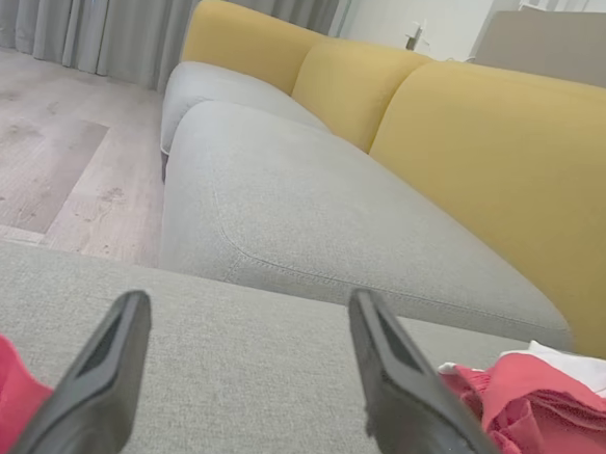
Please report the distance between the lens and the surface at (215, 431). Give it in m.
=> 0.234 m
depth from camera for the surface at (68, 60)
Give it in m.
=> 3.201 m
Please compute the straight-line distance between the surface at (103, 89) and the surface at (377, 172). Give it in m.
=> 2.231 m
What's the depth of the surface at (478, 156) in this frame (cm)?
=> 116.4 cm
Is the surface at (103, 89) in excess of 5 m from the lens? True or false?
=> false
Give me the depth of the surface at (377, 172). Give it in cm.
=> 119.1 cm
